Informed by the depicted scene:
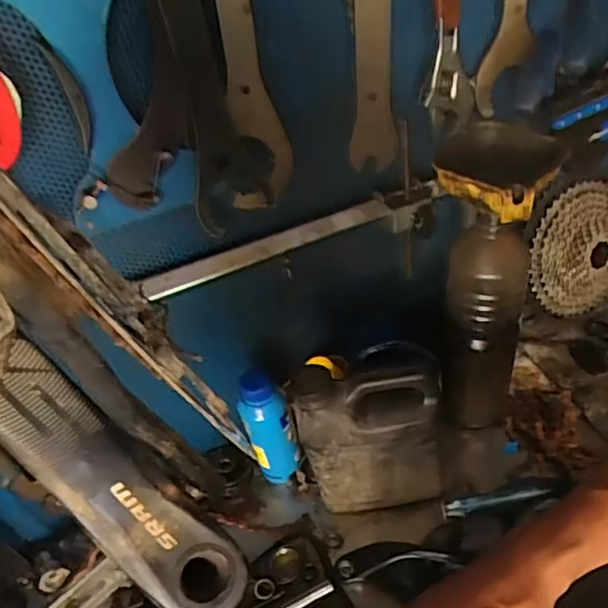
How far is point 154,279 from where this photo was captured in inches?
20.59

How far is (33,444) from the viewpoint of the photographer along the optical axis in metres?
0.28

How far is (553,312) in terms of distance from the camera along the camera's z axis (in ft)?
2.44

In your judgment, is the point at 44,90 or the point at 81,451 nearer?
the point at 81,451

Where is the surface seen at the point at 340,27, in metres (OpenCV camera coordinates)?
(0.033, -0.213, 0.509)

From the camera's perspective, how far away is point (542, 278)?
0.71 metres

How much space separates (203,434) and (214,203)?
270 mm

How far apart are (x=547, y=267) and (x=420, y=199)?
0.753 feet

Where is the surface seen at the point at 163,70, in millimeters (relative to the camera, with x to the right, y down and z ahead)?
(-91, -154, 453)

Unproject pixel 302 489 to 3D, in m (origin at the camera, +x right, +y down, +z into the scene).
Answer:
(-0.001, 0.207, 0.643)

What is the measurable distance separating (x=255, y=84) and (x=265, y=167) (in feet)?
0.20

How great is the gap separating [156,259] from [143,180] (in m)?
0.07

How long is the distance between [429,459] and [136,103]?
1.225 feet

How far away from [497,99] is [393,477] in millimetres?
389

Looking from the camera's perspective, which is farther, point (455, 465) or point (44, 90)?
point (455, 465)

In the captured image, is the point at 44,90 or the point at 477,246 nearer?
the point at 44,90

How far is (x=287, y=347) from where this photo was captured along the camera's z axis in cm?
67.0

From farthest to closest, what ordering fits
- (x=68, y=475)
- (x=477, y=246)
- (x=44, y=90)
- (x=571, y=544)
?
1. (x=477, y=246)
2. (x=44, y=90)
3. (x=571, y=544)
4. (x=68, y=475)

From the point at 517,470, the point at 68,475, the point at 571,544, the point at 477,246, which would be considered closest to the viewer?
the point at 68,475

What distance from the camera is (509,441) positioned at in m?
0.64

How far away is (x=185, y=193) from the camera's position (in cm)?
49.9

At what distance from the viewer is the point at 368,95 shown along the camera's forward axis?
1.798 ft

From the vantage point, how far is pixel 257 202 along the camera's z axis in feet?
1.77
